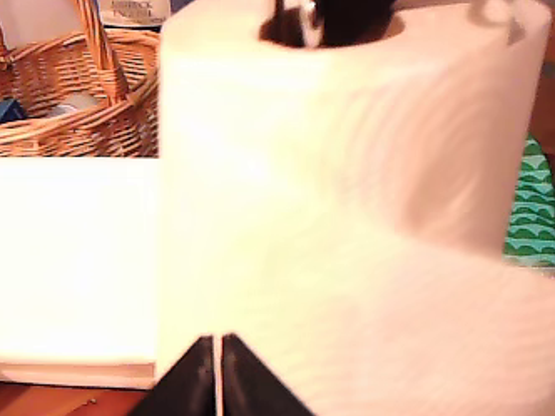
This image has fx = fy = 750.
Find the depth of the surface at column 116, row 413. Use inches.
about 17.5 inches
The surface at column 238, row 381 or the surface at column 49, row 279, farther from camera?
the surface at column 49, row 279
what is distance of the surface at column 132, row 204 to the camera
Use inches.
about 18.4 inches
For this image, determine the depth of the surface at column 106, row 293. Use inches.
about 16.8 inches
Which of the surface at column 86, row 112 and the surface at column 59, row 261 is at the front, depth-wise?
the surface at column 59, row 261
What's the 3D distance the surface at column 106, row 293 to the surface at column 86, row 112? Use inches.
about 6.3 inches
